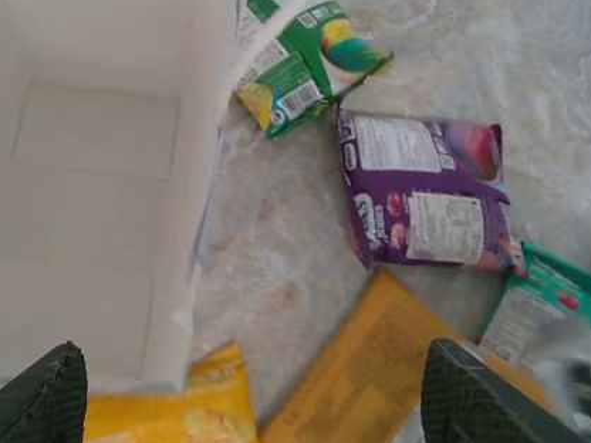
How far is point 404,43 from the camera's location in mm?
496

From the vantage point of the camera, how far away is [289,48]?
42.0 centimetres

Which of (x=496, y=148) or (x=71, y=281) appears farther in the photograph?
(x=496, y=148)

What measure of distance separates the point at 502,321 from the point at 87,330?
0.294 meters

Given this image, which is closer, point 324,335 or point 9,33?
point 9,33

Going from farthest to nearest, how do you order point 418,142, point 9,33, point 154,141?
point 418,142
point 154,141
point 9,33

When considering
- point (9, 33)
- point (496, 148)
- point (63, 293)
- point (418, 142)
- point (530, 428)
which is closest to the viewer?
point (530, 428)

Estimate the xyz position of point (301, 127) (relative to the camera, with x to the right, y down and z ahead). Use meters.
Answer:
(0.005, -0.076, 0.445)

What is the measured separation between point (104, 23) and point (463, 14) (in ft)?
1.142

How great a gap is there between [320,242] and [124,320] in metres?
0.152

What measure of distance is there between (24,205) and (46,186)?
0.019 metres

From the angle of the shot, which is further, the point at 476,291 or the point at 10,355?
the point at 476,291

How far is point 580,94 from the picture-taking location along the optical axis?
53.4 centimetres

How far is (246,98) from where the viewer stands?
16.49 inches

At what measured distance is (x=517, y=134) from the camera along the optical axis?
50.1 cm

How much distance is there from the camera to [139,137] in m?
0.403

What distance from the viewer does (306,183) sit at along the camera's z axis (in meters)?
0.432

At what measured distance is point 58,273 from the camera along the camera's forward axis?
0.364 metres

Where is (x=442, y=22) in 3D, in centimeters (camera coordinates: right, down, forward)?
(13.6, -18.5, 51.5)

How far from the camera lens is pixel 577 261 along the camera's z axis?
1.576 feet

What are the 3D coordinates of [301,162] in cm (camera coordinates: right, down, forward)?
(0.4, -4.6, 43.7)

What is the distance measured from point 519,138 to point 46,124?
39.3cm

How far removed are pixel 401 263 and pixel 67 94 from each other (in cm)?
27.5
